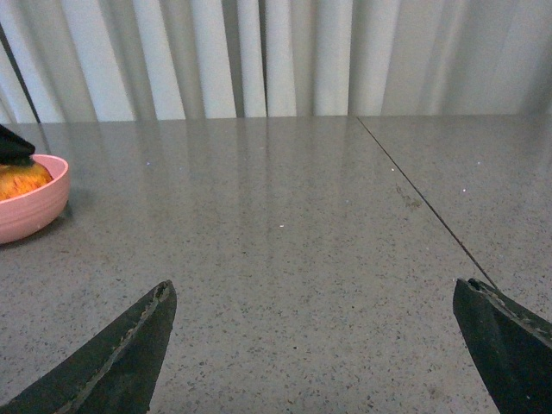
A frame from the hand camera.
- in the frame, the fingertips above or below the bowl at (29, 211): Below.
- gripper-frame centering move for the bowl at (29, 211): 238 mm to the left, 89 mm down.
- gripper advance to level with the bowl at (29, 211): 197 mm.
